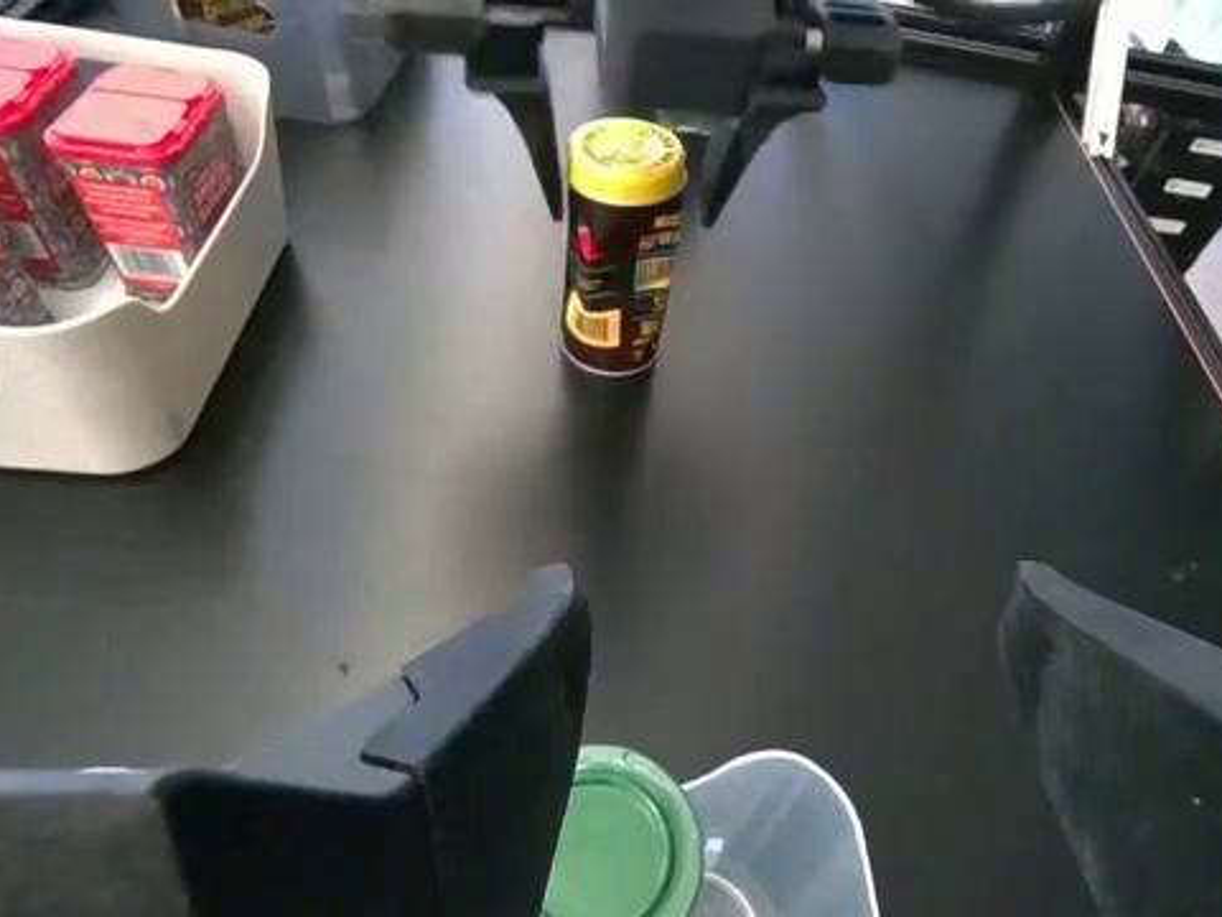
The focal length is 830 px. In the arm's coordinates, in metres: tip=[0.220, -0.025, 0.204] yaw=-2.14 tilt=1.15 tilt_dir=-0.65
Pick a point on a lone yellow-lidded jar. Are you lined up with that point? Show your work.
Lone yellow-lidded jar: pixel (622, 248)
Spot straight below the gripper: (704, 847)
Gap right in the image ≈ -0.035 m
Gap up in the image ≈ 0.246 m
Image right, in the arm's axes = (cos(yaw), sin(yaw)) = (cos(-2.14), sin(-2.14)) = (-0.539, -0.842)
Image up, in the arm's axes = (-sin(yaw), cos(yaw)) = (0.842, -0.539)
Move = gap right × image right + gap up × image up = -0.035 × (-0.539, -0.842) + 0.246 × (0.842, -0.539) = (0.226, -0.103) m
Target = tip + move = (0.220, -0.025) + (0.226, -0.103) = (0.446, -0.128) m
Length of the move = √(0.226² + (-0.103)²) = 0.248 m
Lined up (within 0.02 m)? 0.248 ≥ 0.02, so no
